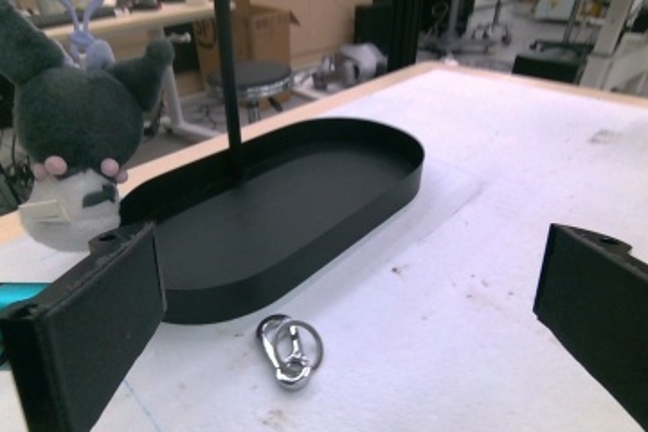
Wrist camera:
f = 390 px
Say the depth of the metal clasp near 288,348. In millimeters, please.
221 mm

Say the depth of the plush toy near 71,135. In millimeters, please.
233 mm

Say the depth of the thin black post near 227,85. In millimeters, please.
321 mm

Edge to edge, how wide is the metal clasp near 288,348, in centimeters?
3.2 cm

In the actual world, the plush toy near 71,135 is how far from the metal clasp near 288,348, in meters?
0.180 m

